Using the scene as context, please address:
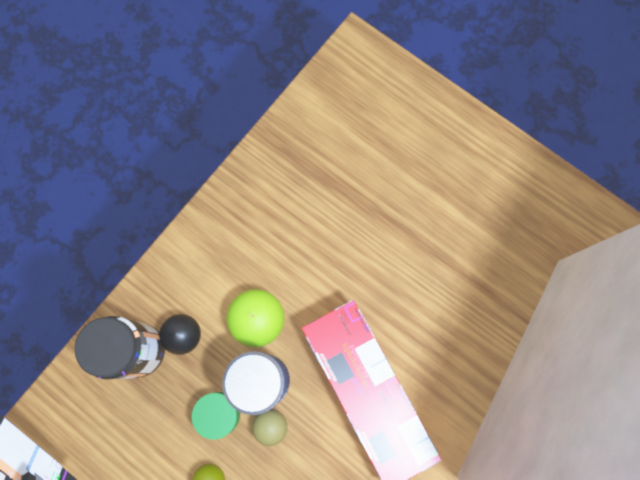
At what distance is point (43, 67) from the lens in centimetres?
158.8

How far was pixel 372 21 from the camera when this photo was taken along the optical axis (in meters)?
1.609

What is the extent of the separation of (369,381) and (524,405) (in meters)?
0.168

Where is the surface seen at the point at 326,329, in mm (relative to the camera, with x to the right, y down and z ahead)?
(8, 104, 695)

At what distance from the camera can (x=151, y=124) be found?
61.11 inches

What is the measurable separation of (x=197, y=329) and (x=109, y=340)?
0.121 m

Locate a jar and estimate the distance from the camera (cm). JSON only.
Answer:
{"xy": [118, 348], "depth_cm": 63.8}

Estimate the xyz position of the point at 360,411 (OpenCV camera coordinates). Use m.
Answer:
(0.046, 0.194, 0.676)

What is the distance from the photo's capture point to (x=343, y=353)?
0.689 metres

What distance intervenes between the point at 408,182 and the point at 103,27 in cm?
117.6

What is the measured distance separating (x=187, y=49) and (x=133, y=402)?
1.111 meters

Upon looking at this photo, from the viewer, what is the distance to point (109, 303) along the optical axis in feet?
2.547

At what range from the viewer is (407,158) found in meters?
0.814

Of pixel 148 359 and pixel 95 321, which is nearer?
pixel 95 321

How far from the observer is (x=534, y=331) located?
2.386 ft

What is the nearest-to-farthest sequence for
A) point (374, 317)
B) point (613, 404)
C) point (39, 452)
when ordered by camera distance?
point (613, 404)
point (39, 452)
point (374, 317)

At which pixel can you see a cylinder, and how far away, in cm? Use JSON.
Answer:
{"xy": [214, 416], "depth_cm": 71.2}

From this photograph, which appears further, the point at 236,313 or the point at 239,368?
the point at 236,313

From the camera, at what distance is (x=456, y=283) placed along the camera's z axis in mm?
778
